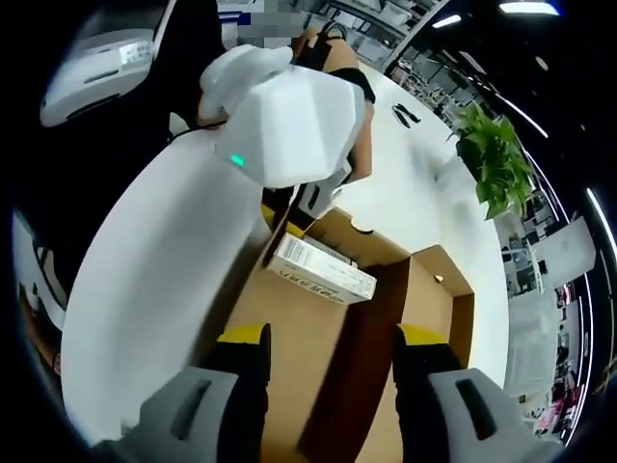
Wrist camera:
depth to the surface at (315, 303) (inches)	9.9
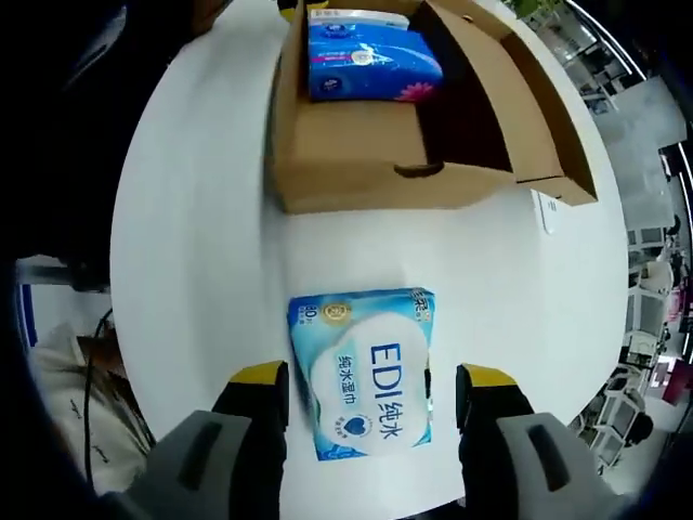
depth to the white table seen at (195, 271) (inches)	6.7
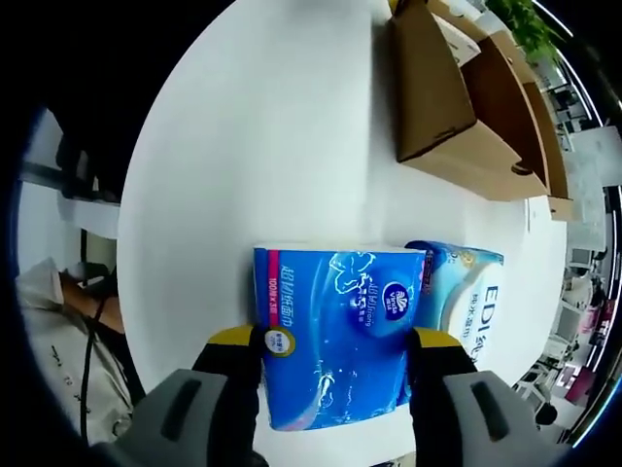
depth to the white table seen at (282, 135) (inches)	5.7
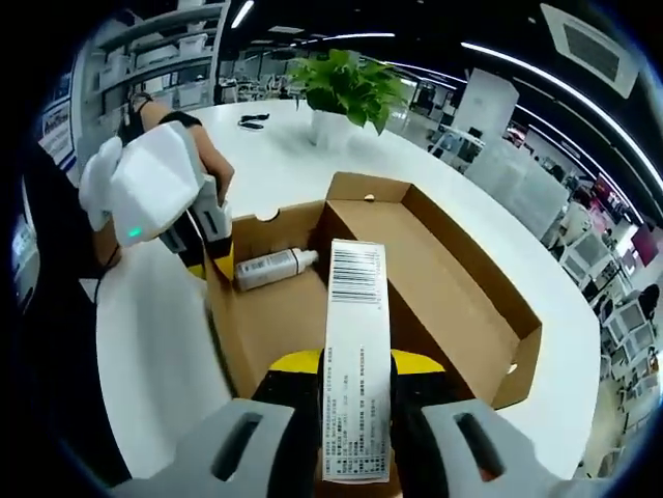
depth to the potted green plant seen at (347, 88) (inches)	19.1
